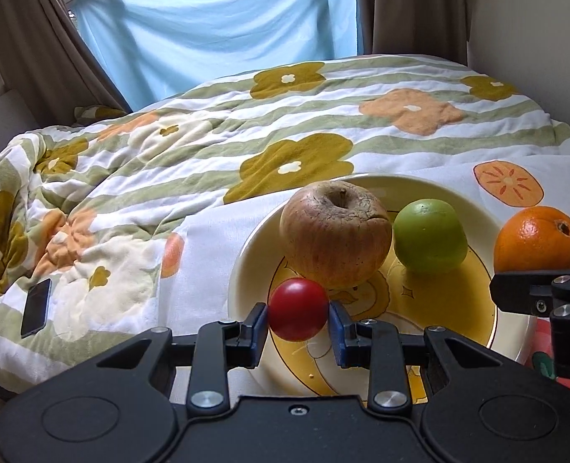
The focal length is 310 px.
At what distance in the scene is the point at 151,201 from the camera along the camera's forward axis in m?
0.677

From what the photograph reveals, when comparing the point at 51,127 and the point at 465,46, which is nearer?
the point at 51,127

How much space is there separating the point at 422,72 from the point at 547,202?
0.903 m

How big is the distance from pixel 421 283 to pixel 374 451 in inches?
6.93

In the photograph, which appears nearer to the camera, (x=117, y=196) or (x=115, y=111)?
(x=117, y=196)

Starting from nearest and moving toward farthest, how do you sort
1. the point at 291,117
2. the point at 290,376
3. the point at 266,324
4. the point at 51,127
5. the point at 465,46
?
1. the point at 266,324
2. the point at 290,376
3. the point at 291,117
4. the point at 51,127
5. the point at 465,46

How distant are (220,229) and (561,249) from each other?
26.3 cm

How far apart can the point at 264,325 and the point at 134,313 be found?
0.408m

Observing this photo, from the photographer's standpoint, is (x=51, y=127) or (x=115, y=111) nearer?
(x=51, y=127)

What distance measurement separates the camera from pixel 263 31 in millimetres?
1236

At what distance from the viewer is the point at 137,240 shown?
1.944 ft

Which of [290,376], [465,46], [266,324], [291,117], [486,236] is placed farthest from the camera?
[465,46]

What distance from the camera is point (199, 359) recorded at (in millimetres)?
82

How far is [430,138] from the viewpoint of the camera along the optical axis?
65.8 cm

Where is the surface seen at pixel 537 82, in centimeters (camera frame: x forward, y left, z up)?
(78.8, -94.7, 58.1)

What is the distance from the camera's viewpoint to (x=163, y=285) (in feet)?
0.797

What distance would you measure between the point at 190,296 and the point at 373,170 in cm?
44.8

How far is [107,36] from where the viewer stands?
1084mm

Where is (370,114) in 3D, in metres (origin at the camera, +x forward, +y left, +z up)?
(0.756, -0.221, 0.308)

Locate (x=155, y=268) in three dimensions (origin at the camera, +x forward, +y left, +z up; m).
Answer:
(0.524, 0.234, -0.066)

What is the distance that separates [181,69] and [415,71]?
1.040 m

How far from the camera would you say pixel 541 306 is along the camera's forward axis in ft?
0.273

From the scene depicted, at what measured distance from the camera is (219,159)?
29.42 inches
